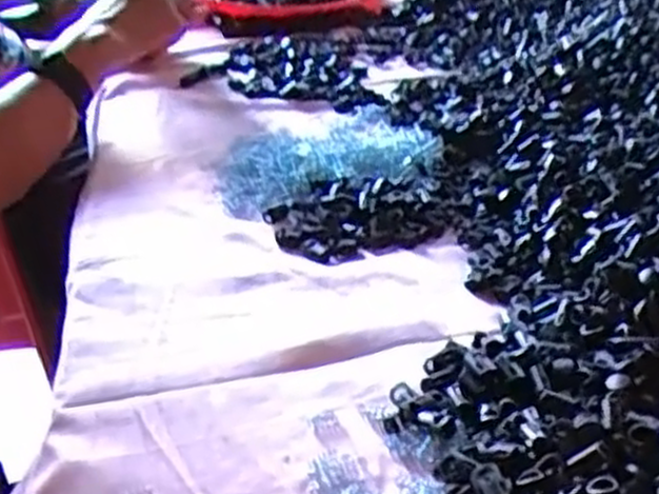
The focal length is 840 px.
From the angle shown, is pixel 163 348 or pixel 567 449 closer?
pixel 567 449

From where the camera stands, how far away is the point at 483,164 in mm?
697

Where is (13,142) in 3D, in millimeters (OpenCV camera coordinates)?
(-274, -90, 751)

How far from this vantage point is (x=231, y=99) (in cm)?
85.0

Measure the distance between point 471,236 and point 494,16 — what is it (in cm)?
44.9

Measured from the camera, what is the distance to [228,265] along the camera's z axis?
1.997 ft

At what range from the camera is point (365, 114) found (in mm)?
824

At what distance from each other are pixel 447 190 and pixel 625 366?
262 millimetres

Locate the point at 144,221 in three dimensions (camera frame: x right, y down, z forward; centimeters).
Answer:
(-14.3, -2.0, 66.4)

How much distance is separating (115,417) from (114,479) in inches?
1.96

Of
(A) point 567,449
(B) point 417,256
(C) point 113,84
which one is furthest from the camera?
(C) point 113,84

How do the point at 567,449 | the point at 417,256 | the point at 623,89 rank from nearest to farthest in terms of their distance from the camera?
the point at 567,449 → the point at 417,256 → the point at 623,89

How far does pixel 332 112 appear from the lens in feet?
2.69

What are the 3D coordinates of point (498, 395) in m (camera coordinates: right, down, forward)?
(0.093, 0.082, 0.452)

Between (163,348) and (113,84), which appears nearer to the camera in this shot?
(163,348)

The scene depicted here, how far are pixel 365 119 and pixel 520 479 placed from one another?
0.49 metres

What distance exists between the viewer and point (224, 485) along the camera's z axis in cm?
44.1

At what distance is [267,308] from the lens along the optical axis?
56.8cm

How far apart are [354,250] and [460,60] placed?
39.0 centimetres

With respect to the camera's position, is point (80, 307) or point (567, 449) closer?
point (567, 449)

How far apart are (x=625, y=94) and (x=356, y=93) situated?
10.58 inches

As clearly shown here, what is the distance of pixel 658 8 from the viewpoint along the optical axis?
2.464ft

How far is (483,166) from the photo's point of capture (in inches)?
27.33
